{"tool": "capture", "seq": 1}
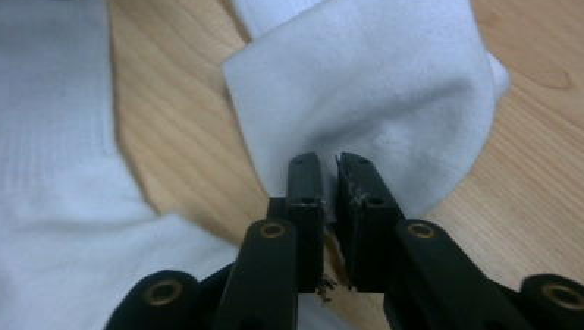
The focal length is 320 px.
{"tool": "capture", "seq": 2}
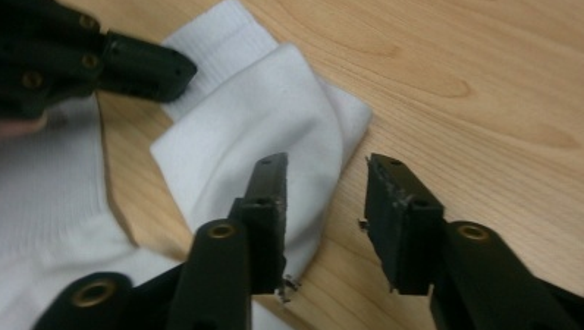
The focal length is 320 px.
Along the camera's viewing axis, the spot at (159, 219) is 15 centimetres out.
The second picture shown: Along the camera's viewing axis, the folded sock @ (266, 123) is 12 centimetres out.
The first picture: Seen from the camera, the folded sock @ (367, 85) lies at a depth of 9 centimetres.
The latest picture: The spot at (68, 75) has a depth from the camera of 12 centimetres.
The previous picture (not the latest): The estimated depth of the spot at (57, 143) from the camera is 11 centimetres.
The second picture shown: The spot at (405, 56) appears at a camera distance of 17 centimetres.
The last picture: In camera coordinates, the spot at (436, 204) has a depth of 7 centimetres.
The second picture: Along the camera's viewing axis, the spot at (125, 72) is 14 centimetres out.
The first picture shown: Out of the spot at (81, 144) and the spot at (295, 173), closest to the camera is the spot at (295, 173).
